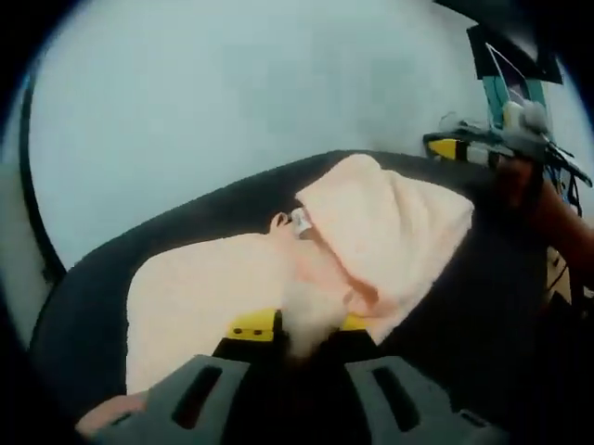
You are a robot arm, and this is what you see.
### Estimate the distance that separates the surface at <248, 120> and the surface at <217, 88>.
14.5 centimeters

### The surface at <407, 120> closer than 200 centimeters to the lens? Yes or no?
yes

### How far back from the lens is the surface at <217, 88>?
43.4 centimeters

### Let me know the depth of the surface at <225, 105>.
46.8 centimeters

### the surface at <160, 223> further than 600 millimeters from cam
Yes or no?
no

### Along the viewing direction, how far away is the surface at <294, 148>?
63.1 centimeters

